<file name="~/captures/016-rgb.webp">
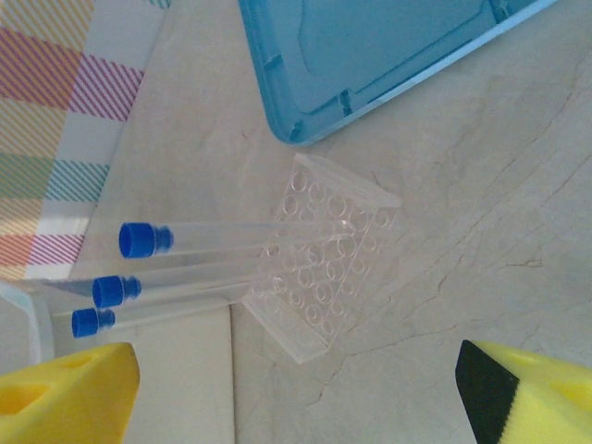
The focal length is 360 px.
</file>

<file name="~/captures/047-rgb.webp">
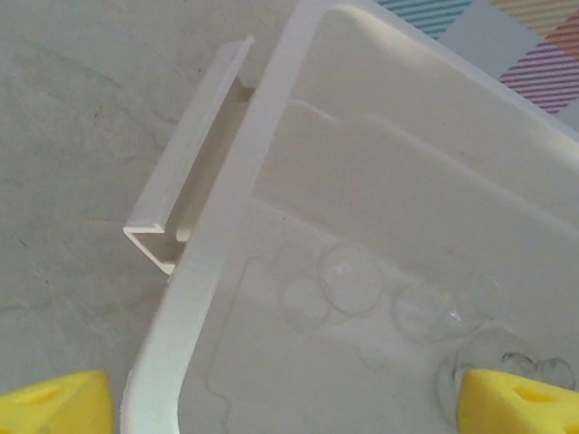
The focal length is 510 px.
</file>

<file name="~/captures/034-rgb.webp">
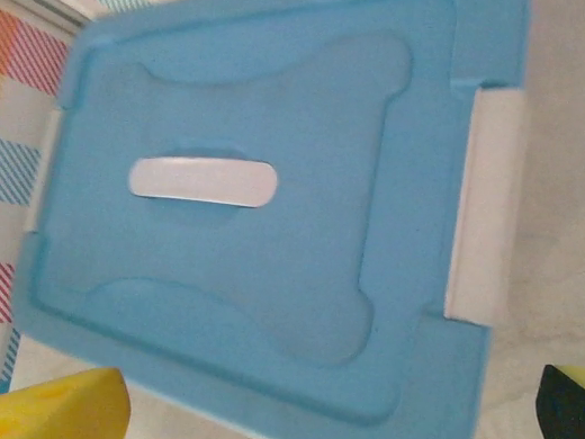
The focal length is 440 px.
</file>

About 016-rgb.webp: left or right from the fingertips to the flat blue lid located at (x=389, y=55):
Right.
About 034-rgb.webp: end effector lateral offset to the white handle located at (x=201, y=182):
Left by 0.070m.
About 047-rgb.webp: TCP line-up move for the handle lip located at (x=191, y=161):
Left by 0.030m / up by 0.012m.
